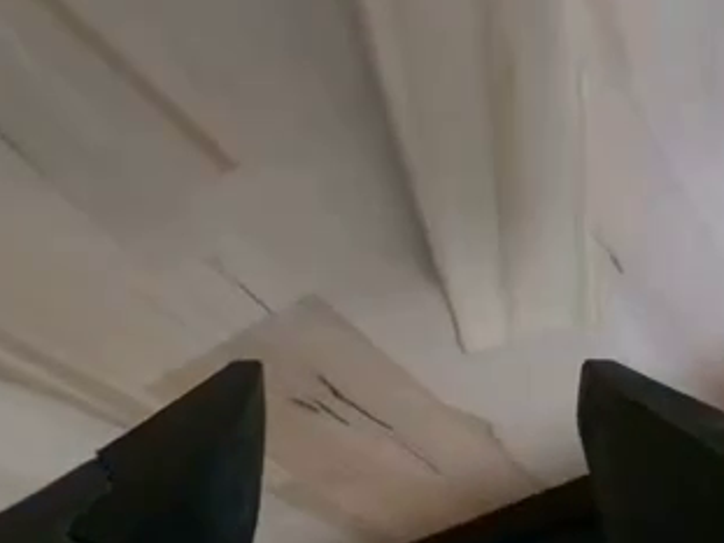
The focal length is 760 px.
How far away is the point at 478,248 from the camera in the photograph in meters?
0.113

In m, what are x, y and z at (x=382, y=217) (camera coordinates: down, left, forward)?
(-0.009, -0.004, 0.126)

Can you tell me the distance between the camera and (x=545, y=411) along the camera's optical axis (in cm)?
17.7

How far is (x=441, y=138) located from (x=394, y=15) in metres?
0.019

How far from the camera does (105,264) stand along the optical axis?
0.416 ft

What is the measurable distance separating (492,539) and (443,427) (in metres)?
0.055

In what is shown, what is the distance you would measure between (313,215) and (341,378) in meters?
0.047

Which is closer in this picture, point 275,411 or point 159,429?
point 159,429

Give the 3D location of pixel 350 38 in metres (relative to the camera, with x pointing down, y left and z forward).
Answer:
(-0.031, 0.002, 0.102)

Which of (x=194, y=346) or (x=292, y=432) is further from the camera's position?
(x=292, y=432)

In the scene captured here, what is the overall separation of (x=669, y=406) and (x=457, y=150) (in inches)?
1.62

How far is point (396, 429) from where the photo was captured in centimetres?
17.6

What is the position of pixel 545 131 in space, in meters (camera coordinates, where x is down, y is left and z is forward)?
(-0.018, -0.024, 0.099)

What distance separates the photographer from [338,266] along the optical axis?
5.26 inches

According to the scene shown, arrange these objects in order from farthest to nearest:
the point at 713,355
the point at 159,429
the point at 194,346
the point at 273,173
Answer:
the point at 713,355 → the point at 194,346 → the point at 273,173 → the point at 159,429

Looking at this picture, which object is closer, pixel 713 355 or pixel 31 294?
pixel 31 294

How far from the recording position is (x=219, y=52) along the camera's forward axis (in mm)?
101

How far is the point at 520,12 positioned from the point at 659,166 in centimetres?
5.1

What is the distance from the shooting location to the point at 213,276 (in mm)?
132

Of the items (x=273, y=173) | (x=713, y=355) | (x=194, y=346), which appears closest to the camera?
(x=273, y=173)

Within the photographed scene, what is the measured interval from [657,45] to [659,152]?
2.1 centimetres

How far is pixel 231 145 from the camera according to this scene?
0.368 feet

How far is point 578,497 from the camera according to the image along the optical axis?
8.06 inches
